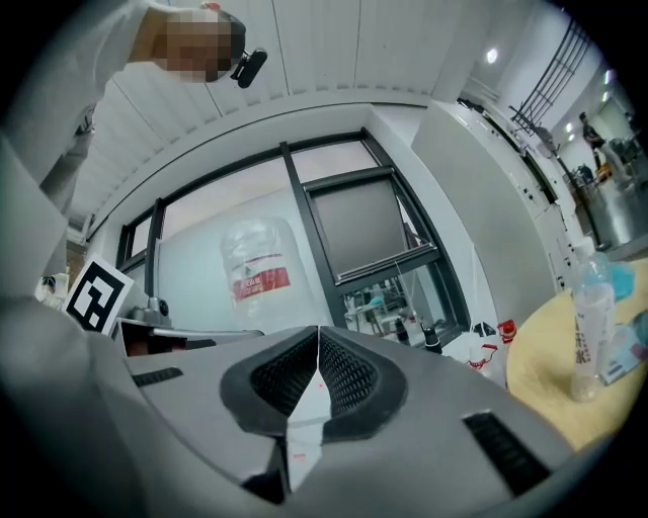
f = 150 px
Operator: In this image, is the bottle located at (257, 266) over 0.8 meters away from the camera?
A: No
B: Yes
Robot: A
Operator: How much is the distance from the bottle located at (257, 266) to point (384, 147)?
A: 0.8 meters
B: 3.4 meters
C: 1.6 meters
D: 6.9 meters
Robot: C
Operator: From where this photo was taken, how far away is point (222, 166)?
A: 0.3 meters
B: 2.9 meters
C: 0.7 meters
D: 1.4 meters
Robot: D
